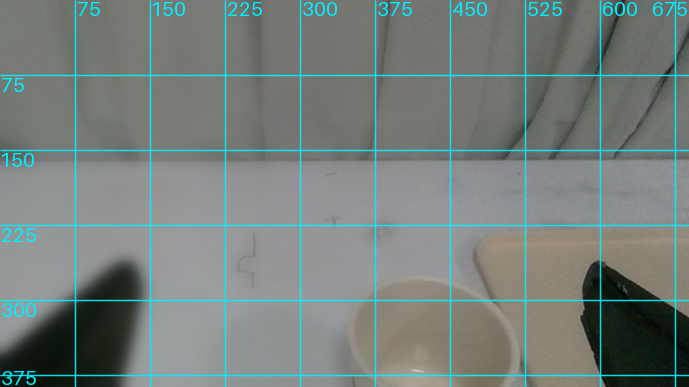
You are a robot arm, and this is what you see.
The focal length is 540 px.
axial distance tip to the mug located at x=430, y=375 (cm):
17
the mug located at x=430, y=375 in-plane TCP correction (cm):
right by 8 and down by 26
